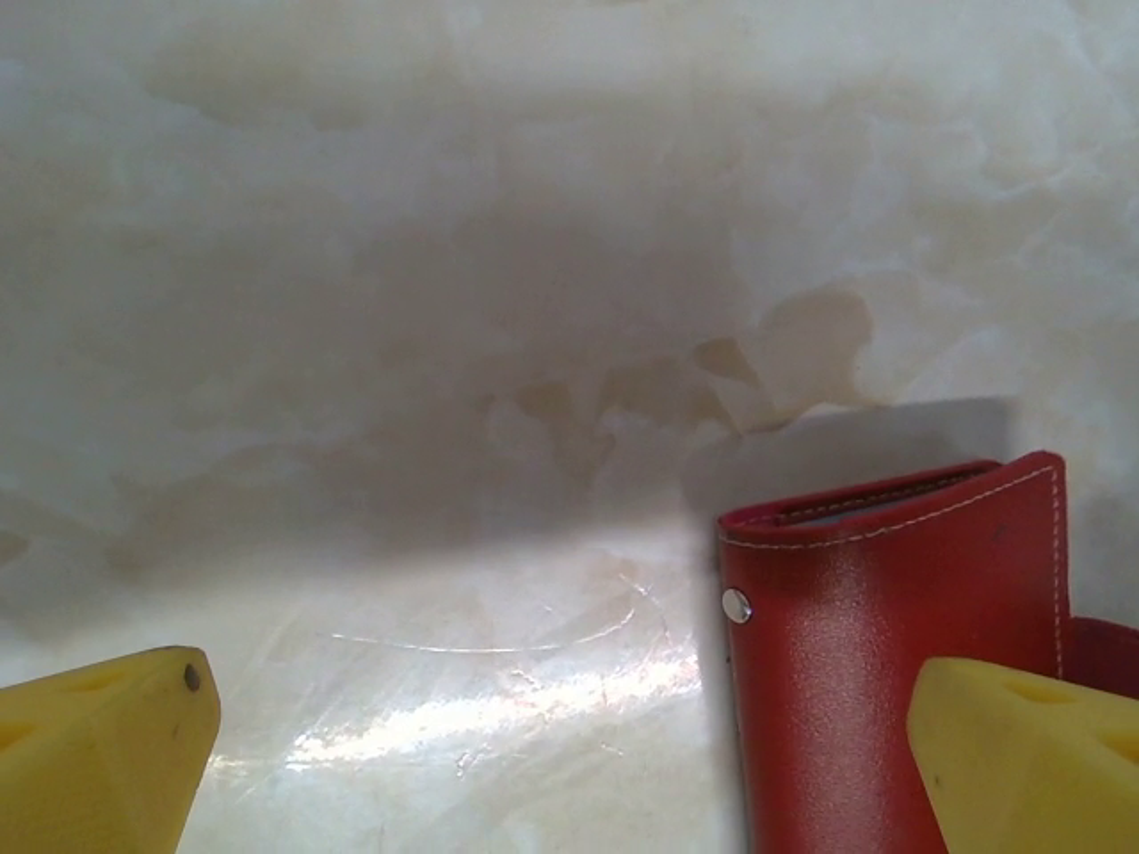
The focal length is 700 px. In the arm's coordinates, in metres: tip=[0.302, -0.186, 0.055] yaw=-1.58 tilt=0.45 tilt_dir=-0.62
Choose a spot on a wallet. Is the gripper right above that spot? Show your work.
Wallet: pixel (860, 582)
Spot straight below the gripper: (504, 593)
Error right in the image: about 0.061 m
Error up in the image: about 0.005 m
Image right, in the arm's axes = (cos(yaw), sin(yaw)) = (cos(-1.58), sin(-1.58)) = (-0.009, -1.000)
Image up, in the arm's axes = (-sin(yaw), cos(yaw)) = (1.000, -0.009)
Move = error right * image right + error up * image up = 0.061 * (-0.009, -1.000) + 0.005 * (1.000, -0.009) = (0.004, -0.061) m
Goal = tip + move = (0.302, -0.186) + (0.004, -0.061) = (0.306, -0.247) m
Distance to move = sqrt(0.004^2 + (-0.061)^2) = 0.061 m
Lined up (within 0.02 m)? 0.061 >= 0.02, so no
